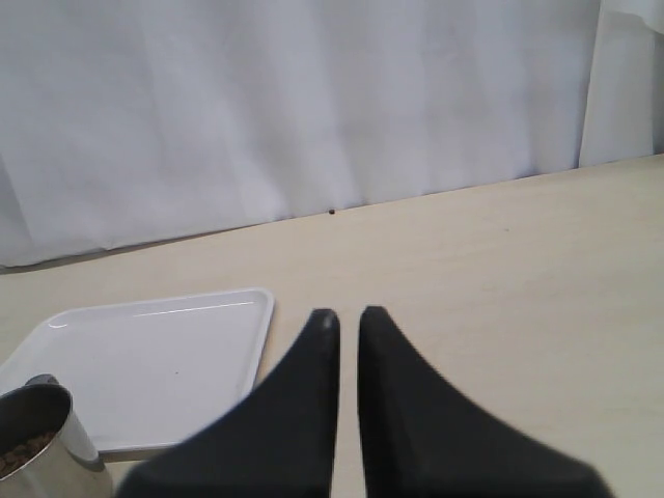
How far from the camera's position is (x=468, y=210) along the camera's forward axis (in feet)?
2.090

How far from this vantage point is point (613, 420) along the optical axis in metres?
0.339

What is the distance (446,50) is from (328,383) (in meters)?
0.583

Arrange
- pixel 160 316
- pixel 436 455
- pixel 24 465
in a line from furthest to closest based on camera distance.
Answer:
pixel 160 316, pixel 24 465, pixel 436 455

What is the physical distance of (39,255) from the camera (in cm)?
69.7

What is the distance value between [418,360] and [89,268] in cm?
66.8

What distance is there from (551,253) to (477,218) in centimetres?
10.9

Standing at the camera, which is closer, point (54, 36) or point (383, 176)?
point (54, 36)

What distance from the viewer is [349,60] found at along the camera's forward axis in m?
0.598

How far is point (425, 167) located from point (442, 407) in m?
0.619

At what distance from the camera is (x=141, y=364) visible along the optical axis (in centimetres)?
47.3

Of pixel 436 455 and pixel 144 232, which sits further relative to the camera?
pixel 144 232

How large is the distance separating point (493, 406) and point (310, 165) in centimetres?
38.8

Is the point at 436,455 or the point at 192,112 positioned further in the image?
the point at 192,112

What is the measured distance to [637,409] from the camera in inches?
13.55

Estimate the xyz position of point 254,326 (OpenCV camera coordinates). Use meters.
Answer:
(-0.074, 0.095, 0.495)

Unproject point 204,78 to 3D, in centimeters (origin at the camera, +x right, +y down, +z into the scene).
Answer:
(-14.7, -17.4, 59.8)

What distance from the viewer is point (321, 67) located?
1.969ft

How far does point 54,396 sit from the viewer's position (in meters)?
0.349

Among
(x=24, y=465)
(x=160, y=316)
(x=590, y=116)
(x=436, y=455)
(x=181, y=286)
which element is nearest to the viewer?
(x=436, y=455)

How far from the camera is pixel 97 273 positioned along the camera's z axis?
2.148ft

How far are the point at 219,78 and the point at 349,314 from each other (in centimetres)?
31.7

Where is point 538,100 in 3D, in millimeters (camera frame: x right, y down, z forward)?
(258, -158, 639)
